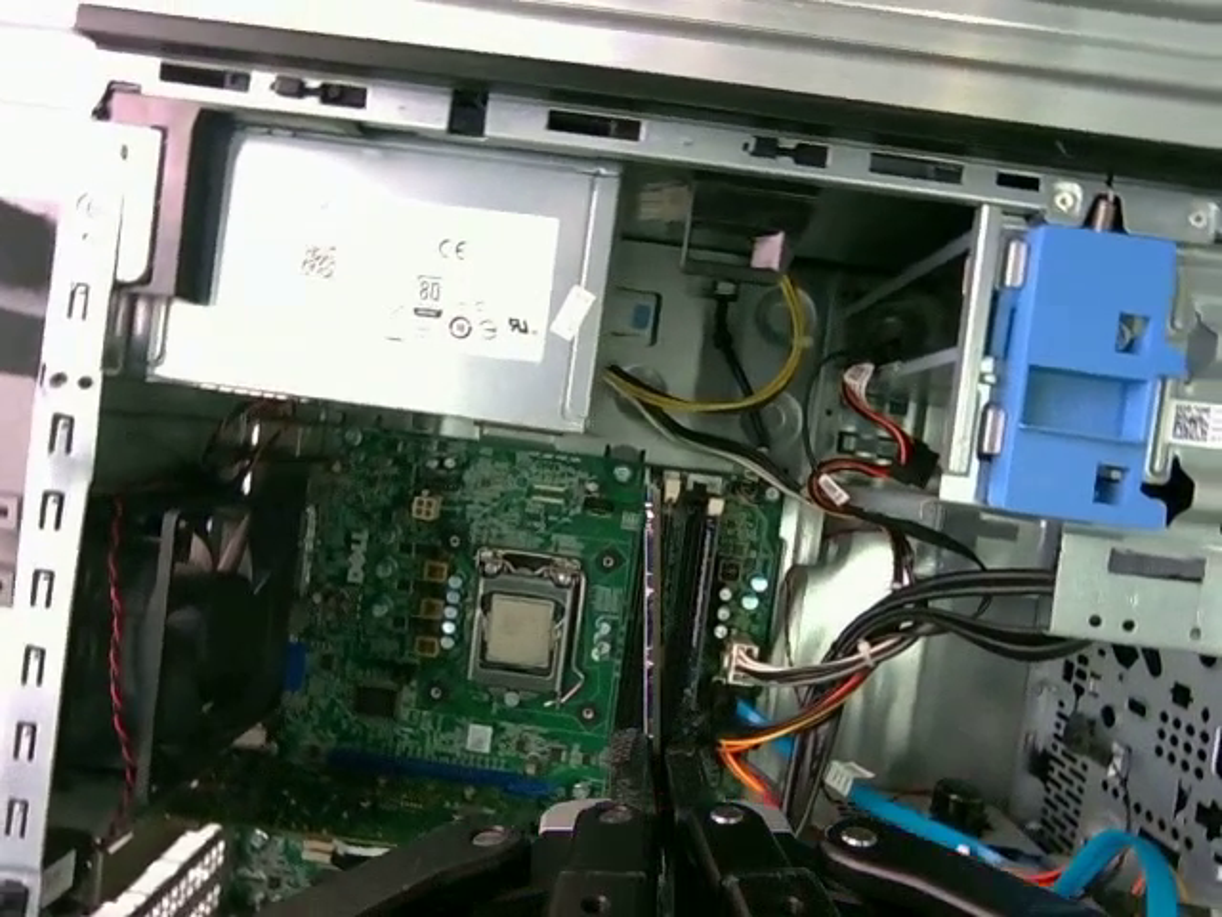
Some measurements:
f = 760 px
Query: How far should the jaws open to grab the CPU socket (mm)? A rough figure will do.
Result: 50 millimetres
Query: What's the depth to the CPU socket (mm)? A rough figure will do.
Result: 362 millimetres
